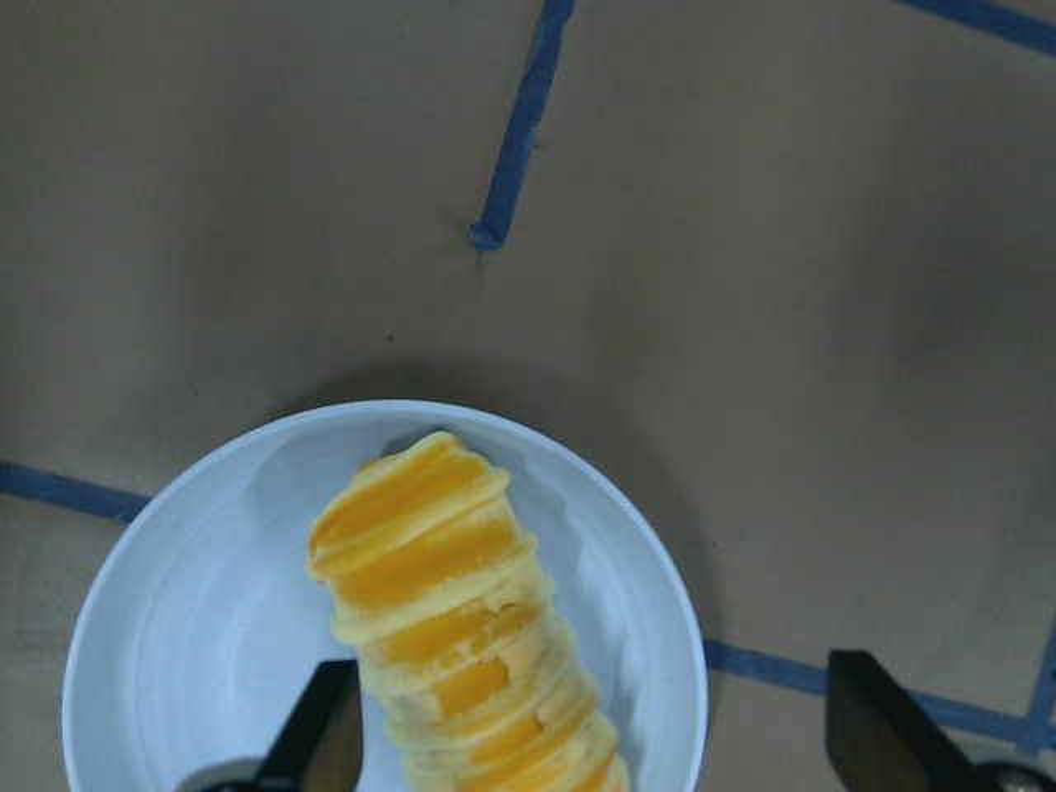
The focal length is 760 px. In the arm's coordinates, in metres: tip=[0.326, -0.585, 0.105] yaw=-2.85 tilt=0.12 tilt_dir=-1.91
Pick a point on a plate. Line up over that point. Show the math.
Plate: at (203, 636)
Where the gripper would land: (554, 586)
Error right in the image ≈ -0.115 m
Error up in the image ≈ -0.019 m
Image right, in the arm's axes = (cos(yaw), sin(yaw)) = (cos(-2.85), sin(-2.85)) = (-0.958, -0.287)
Image up, in the arm's axes = (-sin(yaw), cos(yaw)) = (0.287, -0.958)
Move = error right × image right + error up × image up = -0.115 × (-0.958, -0.287) + (-0.019) × (0.287, -0.958) = (0.105, 0.051) m
Target = tip + move = (0.326, -0.585) + (0.105, 0.051) = (0.431, -0.534) m
Length of the move = √(0.105² + 0.051²) = 0.117 m
Lined up already (within 0.02 m)? 0.117 ≥ 0.02, so no
